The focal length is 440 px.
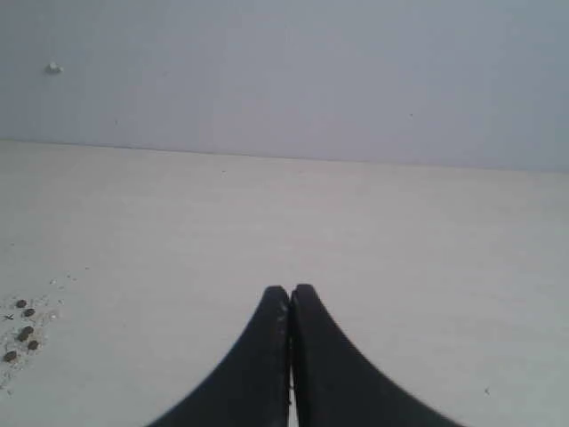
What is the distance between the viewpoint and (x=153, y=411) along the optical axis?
0.314 metres

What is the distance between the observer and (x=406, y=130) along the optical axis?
64.7 cm

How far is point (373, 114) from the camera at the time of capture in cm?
64.0

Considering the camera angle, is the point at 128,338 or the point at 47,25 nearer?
the point at 128,338

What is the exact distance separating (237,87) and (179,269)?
1.014 feet

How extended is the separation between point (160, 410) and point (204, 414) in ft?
0.944

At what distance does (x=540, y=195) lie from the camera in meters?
0.608

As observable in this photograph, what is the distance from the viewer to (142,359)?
13.83 inches

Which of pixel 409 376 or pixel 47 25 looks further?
pixel 47 25

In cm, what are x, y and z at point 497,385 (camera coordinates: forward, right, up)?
(34.0, 16.5, -14.5)

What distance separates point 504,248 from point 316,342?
18.70 inches

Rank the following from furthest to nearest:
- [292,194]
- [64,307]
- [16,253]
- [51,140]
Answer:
[51,140] > [292,194] > [16,253] > [64,307]

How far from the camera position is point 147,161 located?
0.667 meters

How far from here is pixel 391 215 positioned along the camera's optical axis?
1.812 feet

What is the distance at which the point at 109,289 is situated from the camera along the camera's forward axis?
420 mm

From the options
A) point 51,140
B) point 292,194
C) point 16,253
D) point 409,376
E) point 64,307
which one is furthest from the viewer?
point 51,140

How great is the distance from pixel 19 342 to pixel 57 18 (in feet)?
1.537

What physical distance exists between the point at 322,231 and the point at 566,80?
0.385m

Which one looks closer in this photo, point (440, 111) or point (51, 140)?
point (440, 111)

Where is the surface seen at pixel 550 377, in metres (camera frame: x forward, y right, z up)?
(0.347, 0.210, -0.142)

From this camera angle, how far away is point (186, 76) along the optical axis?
64.6 centimetres

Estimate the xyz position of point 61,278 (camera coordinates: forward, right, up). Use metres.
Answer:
(0.431, -0.216, -0.080)

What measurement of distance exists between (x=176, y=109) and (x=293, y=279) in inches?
14.43
